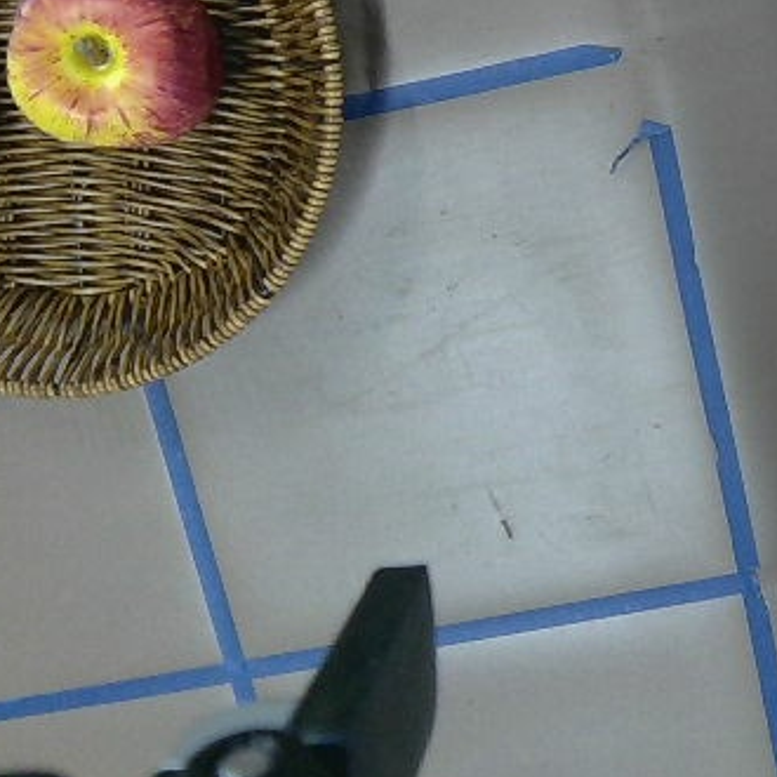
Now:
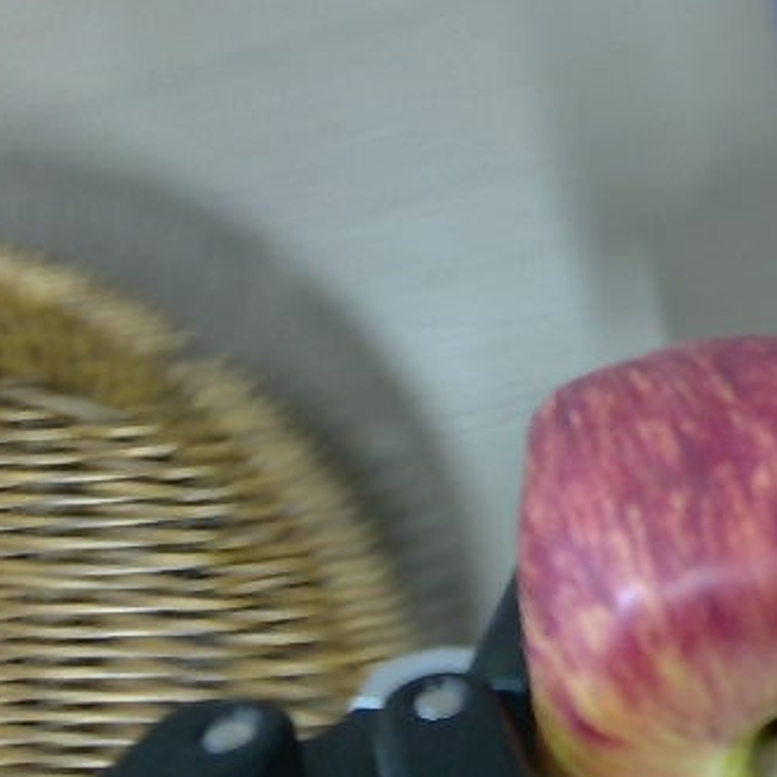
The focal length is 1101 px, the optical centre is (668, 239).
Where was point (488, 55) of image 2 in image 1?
out of view
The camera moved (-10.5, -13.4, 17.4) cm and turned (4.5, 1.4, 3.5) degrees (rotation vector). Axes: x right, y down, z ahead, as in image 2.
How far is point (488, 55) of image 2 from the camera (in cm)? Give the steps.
Same point in image 1: out of view, so can't triangulate
Estimated depth: about 24.9 cm
